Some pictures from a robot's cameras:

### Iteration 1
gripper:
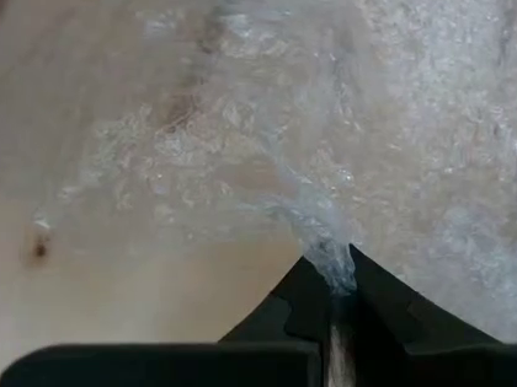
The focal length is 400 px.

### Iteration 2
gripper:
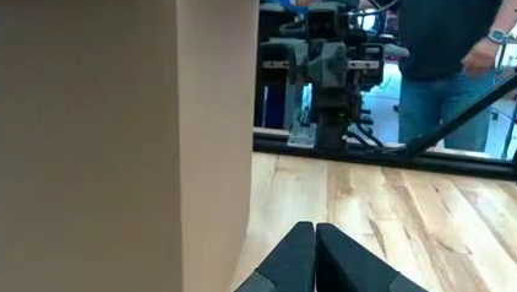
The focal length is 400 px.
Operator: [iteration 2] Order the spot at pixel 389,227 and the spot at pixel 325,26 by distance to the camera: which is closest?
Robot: The spot at pixel 389,227.
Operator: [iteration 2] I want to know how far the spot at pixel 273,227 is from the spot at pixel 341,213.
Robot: 107 mm.
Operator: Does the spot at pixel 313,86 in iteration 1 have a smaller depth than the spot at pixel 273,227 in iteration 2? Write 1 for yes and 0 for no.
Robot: 1
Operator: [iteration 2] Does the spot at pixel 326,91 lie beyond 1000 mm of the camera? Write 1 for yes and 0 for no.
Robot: 0
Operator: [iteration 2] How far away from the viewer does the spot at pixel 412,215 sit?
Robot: 527 mm.
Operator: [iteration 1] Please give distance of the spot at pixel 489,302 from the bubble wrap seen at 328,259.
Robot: 86 mm.
